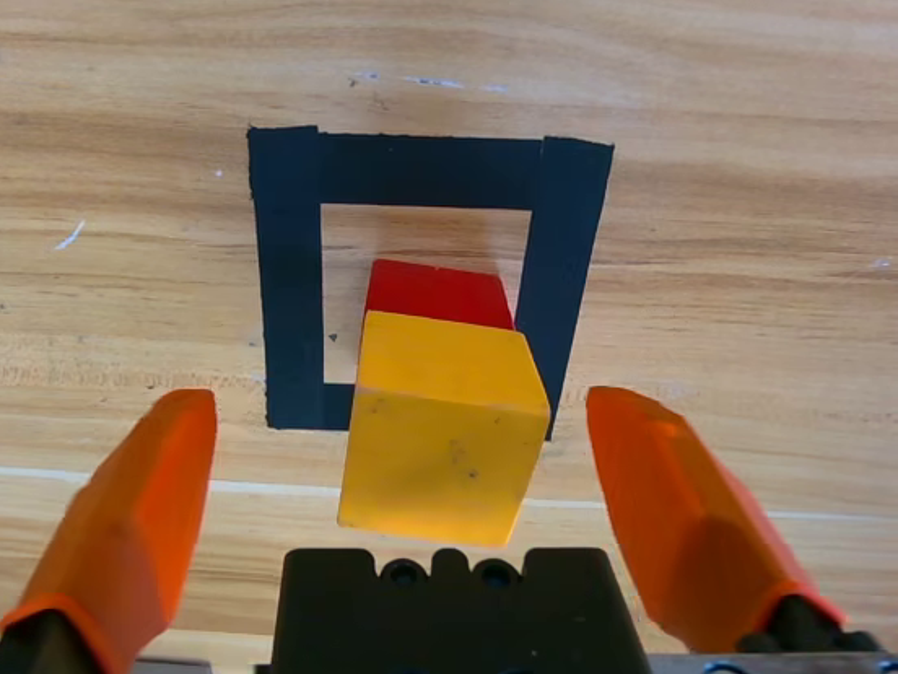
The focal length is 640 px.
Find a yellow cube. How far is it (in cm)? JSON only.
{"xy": [451, 411], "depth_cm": 13.0}
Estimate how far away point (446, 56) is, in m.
0.168
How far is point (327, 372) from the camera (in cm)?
22.0
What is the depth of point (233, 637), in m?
0.296
